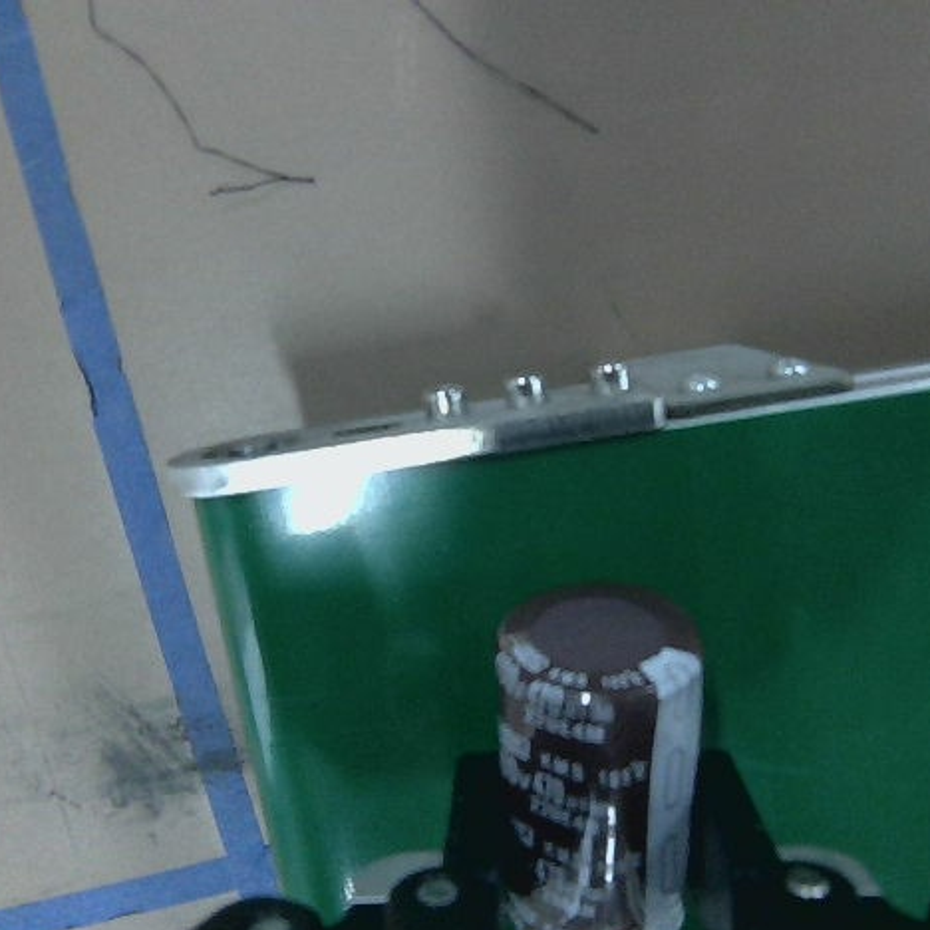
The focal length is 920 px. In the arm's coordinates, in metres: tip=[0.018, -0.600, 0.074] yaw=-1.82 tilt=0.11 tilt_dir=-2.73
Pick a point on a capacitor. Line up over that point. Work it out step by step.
Capacitor: pixel (601, 680)
Where the gripper would land: (591, 810)
Error right in the image ≈ -0.003 m
Error up in the image ≈ 0.035 m
Image right, in the arm's axes = (cos(yaw), sin(yaw)) = (cos(-1.82), sin(-1.82)) = (-0.247, -0.969)
Image up, in the arm's axes = (-sin(yaw), cos(yaw)) = (0.969, -0.247)
Move = error right × image right + error up × image up = -0.003 × (-0.247, -0.969) + 0.035 × (0.969, -0.247) = (0.035, -0.006) m
Goal = tip + move = (0.018, -0.600) + (0.035, -0.006) = (0.053, -0.606) m
Distance to move = √(0.035² + (-0.006)²) = 0.036 m
Lined up before the move (within 0.02 m)? 0.036 ≥ 0.02, so no
